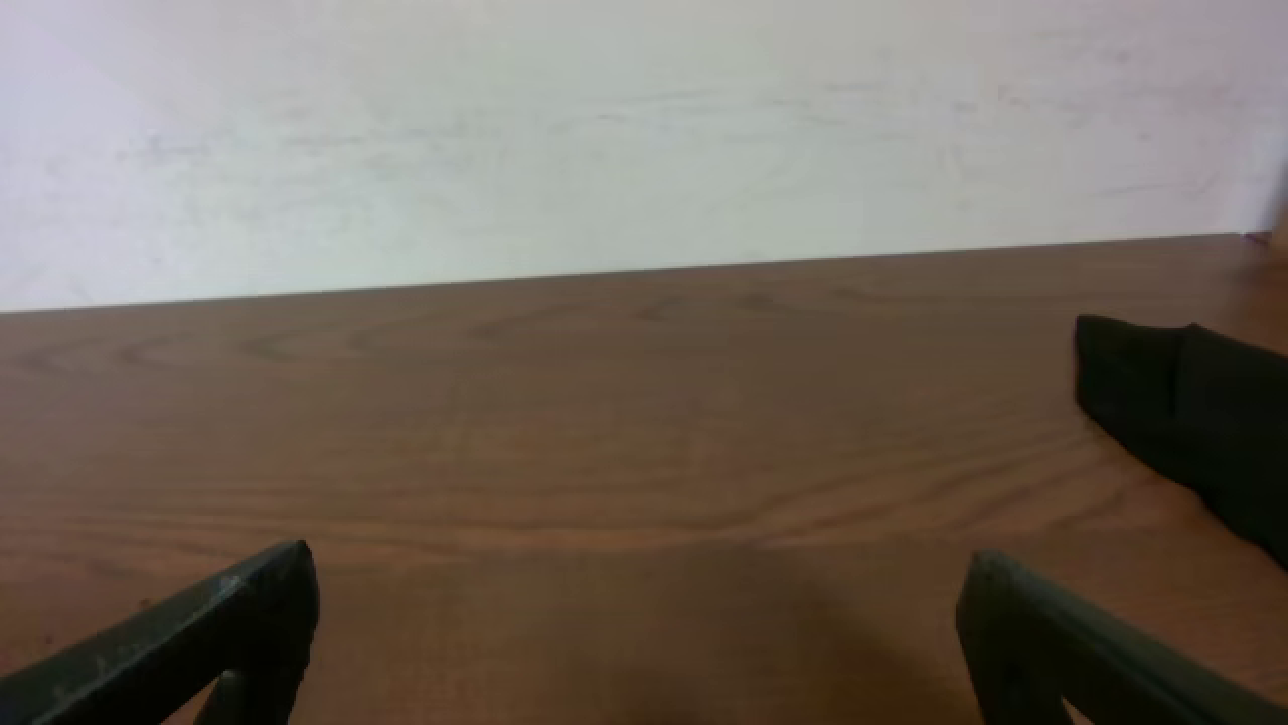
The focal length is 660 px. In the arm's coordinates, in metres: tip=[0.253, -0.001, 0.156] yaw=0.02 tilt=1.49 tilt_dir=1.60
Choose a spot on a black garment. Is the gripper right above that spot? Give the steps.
Black garment: pixel (1182, 389)
Going straight down, the gripper lands: below the image
Gap right in the image ≈ 0.302 m
Gap up in the image ≈ 0.262 m
Image right, in the arm's axes = (cos(yaw), sin(yaw)) = (cos(0.02), sin(0.02)) = (1.000, 0.020)
Image up, in the arm's axes = (-sin(yaw), cos(yaw)) = (-0.020, 1.000)
Move = gap right × image right + gap up × image up = 0.302 × (1.000, 0.020) + 0.262 × (-0.020, 1.000) = (0.297, 0.268) m
Goal = tip + move = (0.253, -0.001) + (0.297, 0.268) = (0.550, 0.267) m
Distance to move = √(0.297² + 0.268²) = 0.400 m
Lined up (within 0.02 m)? 0.400 ≥ 0.02, so no
